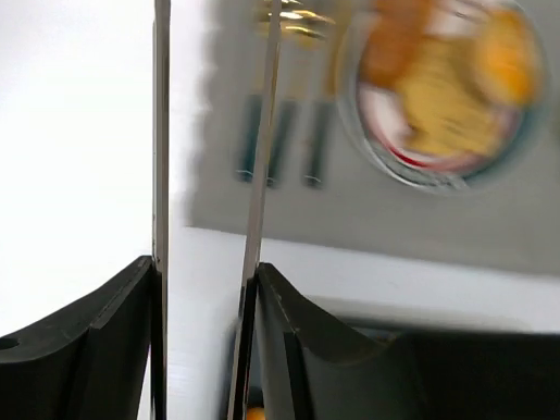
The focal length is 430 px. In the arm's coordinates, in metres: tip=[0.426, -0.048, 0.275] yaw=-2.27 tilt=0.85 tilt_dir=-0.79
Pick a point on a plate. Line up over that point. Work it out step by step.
Plate: pixel (439, 128)
Where the gripper would land: (188, 227)
Offset right in the image ≈ 0.229 m
Offset up in the image ≈ 0.092 m
Image right, in the arm's axes = (cos(yaw), sin(yaw)) = (cos(-2.27), sin(-2.27)) = (-0.644, -0.765)
Image up, in the arm's axes = (-sin(yaw), cos(yaw)) = (0.765, -0.644)
Move = offset right · image right + offset up · image up = 0.229 · (-0.644, -0.765) + 0.092 · (0.765, -0.644) = (-0.077, -0.234) m
Goal = tip + move = (0.426, -0.048) + (-0.077, -0.234) = (0.349, -0.282) m
Distance to move = √((-0.077)² + (-0.234)²) = 0.246 m
Lined up to begin with (within 0.02 m)? 0.246 ≥ 0.02, so no
